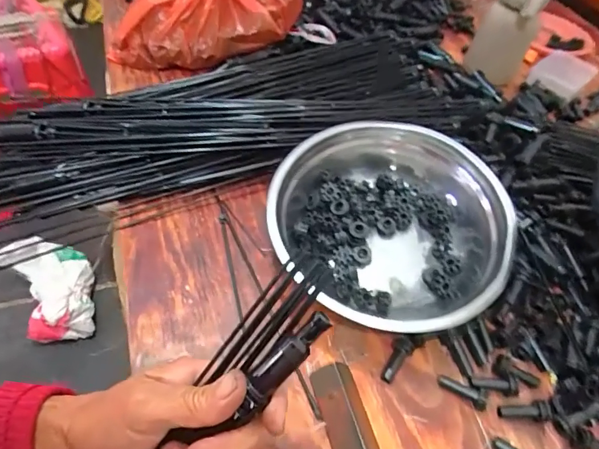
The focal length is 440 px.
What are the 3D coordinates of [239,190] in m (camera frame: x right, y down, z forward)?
(-0.067, -0.038, 0.491)

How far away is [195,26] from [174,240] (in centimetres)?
32.2

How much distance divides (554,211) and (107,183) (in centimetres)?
47.7

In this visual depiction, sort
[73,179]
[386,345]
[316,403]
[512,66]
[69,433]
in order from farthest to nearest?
[512,66], [73,179], [386,345], [316,403], [69,433]

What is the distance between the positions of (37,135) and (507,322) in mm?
491

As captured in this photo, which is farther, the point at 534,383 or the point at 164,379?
the point at 534,383

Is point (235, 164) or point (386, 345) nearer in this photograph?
point (386, 345)

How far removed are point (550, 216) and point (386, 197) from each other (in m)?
0.183

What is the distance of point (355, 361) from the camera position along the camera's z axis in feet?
1.233

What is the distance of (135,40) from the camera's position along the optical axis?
59.2cm

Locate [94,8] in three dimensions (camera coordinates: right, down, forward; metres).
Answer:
(-0.833, -0.876, 1.808)

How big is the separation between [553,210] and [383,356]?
261 mm

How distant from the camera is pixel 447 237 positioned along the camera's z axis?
445mm

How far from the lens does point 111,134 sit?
456mm

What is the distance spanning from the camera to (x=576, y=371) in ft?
1.204

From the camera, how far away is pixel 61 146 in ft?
1.464

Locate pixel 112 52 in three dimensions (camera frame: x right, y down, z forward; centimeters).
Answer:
(-25.9, -23.9, 61.6)

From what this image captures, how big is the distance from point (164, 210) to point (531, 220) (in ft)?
1.295

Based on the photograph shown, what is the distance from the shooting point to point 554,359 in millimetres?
388

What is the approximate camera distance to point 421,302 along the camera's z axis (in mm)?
415

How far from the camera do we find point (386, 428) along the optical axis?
0.344 m

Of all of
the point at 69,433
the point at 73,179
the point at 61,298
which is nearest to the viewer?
the point at 69,433

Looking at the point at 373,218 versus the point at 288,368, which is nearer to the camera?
the point at 288,368
